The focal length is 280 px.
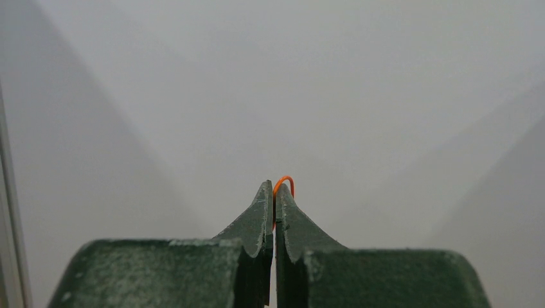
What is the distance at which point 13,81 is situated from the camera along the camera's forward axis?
365mm

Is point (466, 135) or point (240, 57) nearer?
point (240, 57)

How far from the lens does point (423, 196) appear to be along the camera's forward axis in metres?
0.572

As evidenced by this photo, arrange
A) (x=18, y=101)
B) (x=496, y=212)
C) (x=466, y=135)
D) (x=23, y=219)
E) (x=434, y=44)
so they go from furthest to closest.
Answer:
(x=496, y=212) → (x=466, y=135) → (x=434, y=44) → (x=23, y=219) → (x=18, y=101)

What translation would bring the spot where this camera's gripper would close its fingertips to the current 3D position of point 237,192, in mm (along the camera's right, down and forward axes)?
(-66, 44, 319)

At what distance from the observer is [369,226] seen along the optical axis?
1.787 feet

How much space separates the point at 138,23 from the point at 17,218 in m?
0.330

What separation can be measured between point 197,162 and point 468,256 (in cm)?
64.4

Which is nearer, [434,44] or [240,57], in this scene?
[240,57]

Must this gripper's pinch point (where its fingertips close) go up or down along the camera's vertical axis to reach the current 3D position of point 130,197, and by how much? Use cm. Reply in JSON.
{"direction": "down", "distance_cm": 4.7}

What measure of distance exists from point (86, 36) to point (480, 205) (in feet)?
2.647

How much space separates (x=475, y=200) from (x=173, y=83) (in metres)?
0.663

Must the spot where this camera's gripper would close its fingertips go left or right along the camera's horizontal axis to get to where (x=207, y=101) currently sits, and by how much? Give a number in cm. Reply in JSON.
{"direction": "left", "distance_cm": 10.8}

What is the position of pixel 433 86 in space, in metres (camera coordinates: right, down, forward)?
(0.301, -0.135, 0.533)

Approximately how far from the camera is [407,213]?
566 millimetres

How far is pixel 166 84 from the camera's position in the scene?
41.4 cm

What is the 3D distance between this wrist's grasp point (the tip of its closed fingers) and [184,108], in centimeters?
32.3

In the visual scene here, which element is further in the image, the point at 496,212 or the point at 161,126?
the point at 496,212

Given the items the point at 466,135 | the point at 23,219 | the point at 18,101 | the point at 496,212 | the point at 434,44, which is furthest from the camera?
the point at 496,212

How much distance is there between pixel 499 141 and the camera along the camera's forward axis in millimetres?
599

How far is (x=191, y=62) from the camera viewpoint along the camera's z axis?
418 millimetres

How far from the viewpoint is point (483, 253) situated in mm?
649

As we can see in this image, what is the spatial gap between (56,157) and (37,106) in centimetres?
7.3

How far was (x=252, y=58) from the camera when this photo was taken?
440 mm

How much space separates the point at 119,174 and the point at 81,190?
0.056 meters

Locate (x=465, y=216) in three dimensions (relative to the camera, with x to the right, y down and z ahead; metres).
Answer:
(0.419, 0.134, 0.612)

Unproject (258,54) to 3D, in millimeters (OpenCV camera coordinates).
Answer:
(-31, -162, 441)
